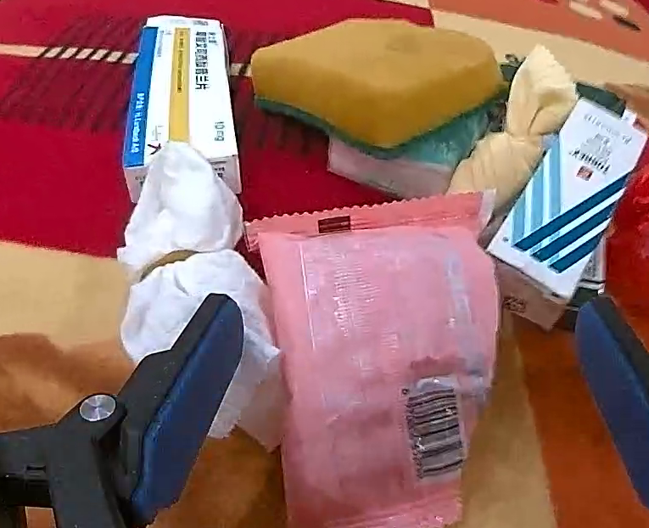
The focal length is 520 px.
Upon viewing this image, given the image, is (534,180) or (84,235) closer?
(534,180)

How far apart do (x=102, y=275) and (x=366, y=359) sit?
0.10m

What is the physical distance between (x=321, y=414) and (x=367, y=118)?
0.10 metres

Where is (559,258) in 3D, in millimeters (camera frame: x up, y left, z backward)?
(0, -66, -137)

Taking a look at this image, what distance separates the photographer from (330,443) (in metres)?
0.12

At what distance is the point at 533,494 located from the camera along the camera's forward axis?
13.6cm

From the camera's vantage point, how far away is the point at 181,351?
98mm

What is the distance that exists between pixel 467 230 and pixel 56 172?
0.16 m

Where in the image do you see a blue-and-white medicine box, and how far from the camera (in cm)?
(183, 103), 19.8 cm

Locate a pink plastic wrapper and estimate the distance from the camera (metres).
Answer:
(381, 367), 0.128 metres

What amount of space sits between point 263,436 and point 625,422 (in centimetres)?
8.8

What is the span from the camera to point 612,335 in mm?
92

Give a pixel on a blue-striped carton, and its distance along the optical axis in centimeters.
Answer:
(573, 198), 14.3 centimeters

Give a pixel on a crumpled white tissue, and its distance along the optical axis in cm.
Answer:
(186,264), 13.1 cm

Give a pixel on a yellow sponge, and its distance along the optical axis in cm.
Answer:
[374,78], 16.5 cm

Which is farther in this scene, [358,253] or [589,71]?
[589,71]

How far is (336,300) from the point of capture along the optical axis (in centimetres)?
13.5

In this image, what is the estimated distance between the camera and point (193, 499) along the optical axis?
0.414 feet

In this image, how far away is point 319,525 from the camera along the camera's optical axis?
4.77 inches

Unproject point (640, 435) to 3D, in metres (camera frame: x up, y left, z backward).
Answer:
(-0.032, -0.053, -0.076)

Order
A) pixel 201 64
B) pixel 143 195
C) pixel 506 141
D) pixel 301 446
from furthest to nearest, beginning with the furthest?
pixel 201 64 > pixel 506 141 > pixel 143 195 > pixel 301 446

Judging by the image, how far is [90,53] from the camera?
0.25 metres
